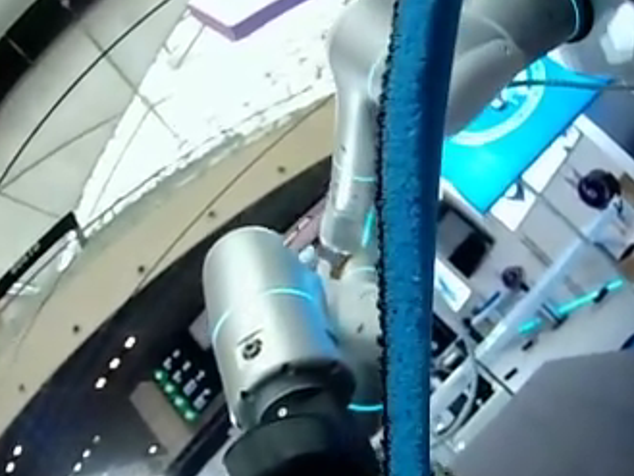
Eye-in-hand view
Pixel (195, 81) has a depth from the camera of 5.04 m.
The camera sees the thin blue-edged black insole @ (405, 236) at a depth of 0.05 m.
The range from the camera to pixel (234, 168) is 5.78 m.
